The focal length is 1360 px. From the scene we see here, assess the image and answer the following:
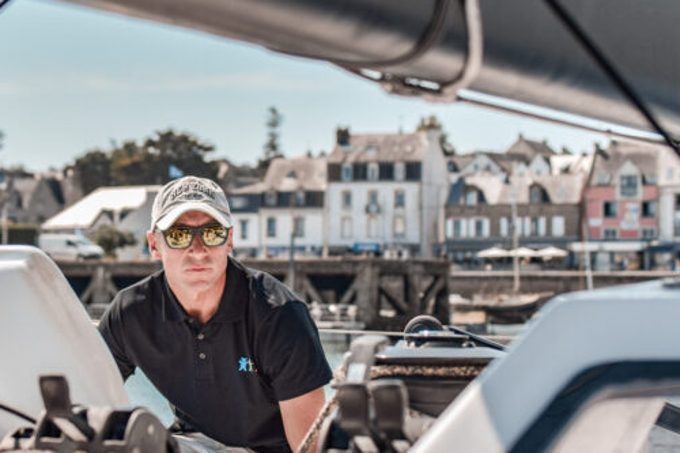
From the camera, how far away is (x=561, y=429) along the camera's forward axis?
1.56 metres

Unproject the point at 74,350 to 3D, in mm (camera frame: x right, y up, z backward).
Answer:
(-614, -285, -3091)

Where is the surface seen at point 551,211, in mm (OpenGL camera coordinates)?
(11490, 789, -75002)

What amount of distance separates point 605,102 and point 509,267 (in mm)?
69315

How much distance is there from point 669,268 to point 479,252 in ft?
38.4

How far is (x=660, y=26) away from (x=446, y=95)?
413mm

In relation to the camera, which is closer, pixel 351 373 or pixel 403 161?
pixel 351 373

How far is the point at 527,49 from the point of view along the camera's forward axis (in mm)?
1740

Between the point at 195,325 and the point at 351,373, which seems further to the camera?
the point at 195,325

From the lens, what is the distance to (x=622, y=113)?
2.01m

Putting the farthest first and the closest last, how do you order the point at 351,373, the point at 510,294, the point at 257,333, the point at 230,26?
the point at 510,294
the point at 257,333
the point at 351,373
the point at 230,26

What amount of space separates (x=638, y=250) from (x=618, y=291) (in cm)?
6942

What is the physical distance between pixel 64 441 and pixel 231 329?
1.38 meters

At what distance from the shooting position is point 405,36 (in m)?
1.58

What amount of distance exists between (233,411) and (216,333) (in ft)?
0.74

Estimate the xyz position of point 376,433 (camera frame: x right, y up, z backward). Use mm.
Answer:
(54, -309, -2020)

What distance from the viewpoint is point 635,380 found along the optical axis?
5.20 feet

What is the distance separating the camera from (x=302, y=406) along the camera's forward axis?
3.64 metres

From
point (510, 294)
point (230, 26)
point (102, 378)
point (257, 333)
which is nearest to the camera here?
point (230, 26)

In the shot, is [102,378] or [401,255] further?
[401,255]

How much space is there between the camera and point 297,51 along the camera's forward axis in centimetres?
157

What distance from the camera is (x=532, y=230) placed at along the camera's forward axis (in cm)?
7489

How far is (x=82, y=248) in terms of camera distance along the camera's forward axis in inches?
2119
